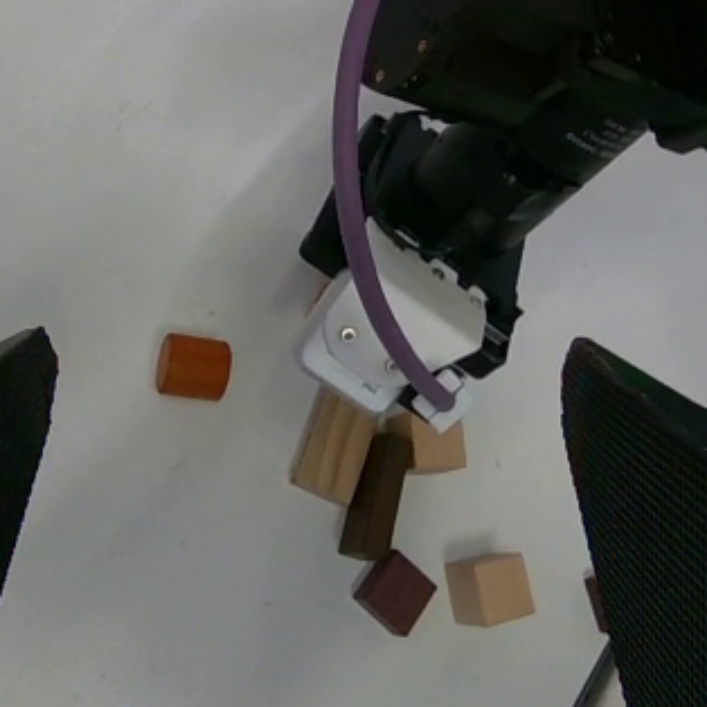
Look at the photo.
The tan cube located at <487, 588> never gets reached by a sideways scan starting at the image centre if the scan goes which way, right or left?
left
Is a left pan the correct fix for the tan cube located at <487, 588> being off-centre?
no
